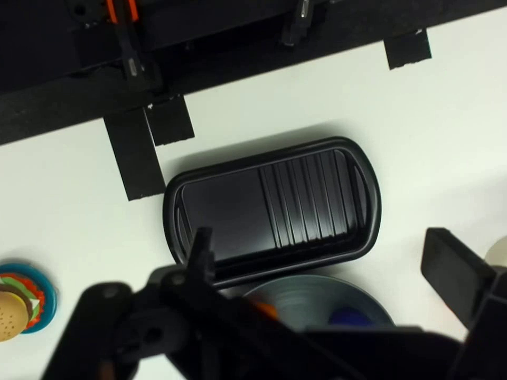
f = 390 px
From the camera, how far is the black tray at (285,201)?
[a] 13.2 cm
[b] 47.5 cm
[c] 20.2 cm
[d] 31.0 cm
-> [b]
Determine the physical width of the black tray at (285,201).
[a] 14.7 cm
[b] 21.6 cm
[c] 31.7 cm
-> [a]
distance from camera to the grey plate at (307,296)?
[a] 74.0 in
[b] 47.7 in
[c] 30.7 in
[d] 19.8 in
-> [d]
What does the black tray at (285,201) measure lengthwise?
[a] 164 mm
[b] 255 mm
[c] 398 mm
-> [b]
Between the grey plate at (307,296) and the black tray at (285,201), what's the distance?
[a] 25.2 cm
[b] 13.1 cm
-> [b]
